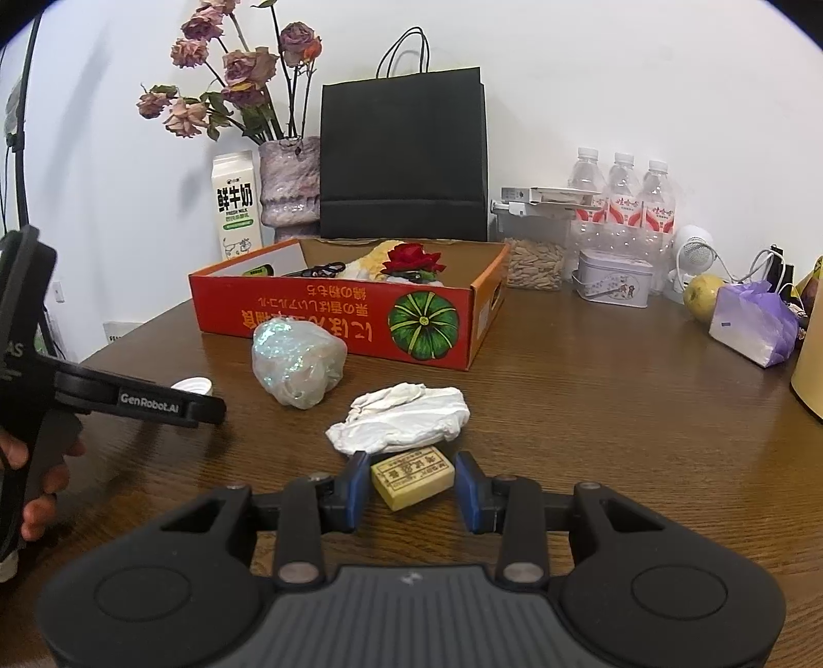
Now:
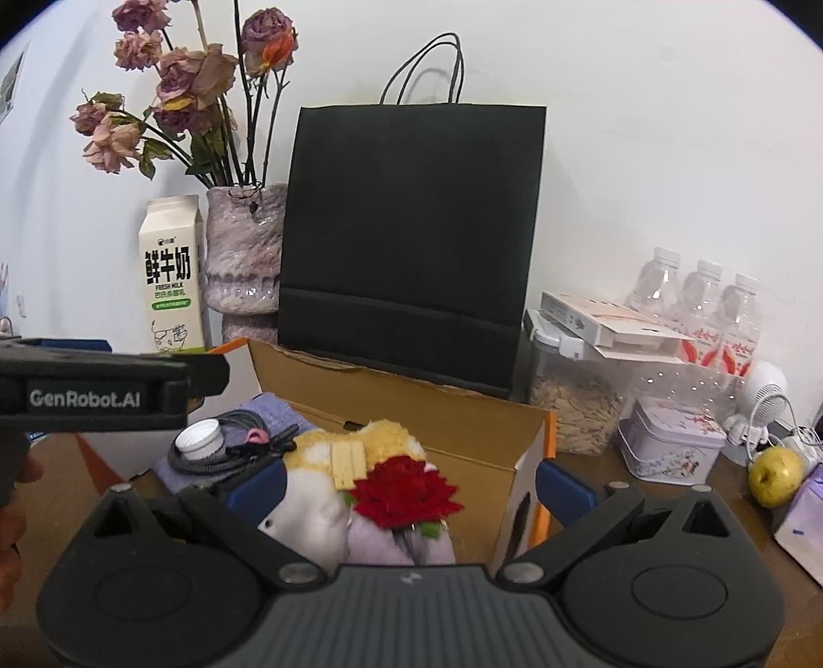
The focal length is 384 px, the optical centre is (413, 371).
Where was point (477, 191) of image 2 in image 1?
[443, 123]
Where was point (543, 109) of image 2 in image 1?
[478, 68]
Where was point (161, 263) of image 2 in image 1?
[229, 196]
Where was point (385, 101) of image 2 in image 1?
[379, 76]
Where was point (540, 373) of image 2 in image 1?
[501, 230]
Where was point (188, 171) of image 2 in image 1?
[244, 133]
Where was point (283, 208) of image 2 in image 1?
[317, 151]
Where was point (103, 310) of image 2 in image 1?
[153, 267]
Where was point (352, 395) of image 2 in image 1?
hidden
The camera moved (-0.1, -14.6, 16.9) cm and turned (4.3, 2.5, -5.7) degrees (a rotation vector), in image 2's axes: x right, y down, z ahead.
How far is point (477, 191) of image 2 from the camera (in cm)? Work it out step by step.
Same point in image 1: (443, 123)
Lens distortion: too large to triangulate
Depth by eye: about 29.5 cm
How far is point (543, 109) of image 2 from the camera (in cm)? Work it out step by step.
Same point in image 1: (478, 68)
Lens distortion: too large to triangulate
Depth by eye: about 24.5 cm
